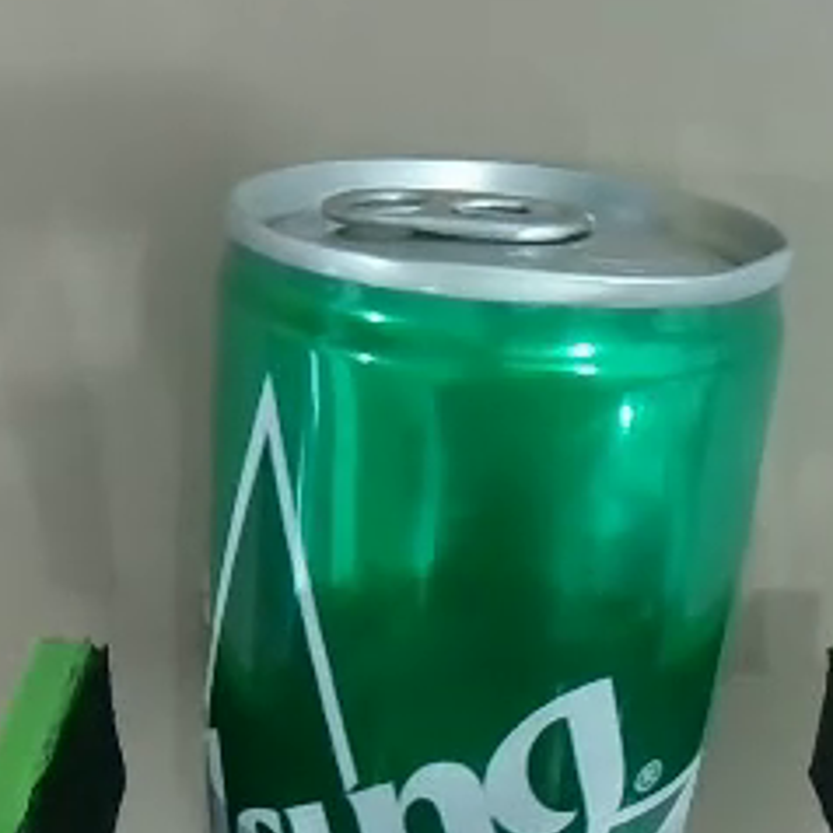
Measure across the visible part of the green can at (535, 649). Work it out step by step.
Physical size ≈ 4.8 cm
Endpoints: (211, 629), (717, 661)
Size in the image = √((717 - 211)² + (661 - 629)²) = 507 px
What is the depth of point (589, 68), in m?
0.133
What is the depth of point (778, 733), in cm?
15.2
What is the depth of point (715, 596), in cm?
11.4
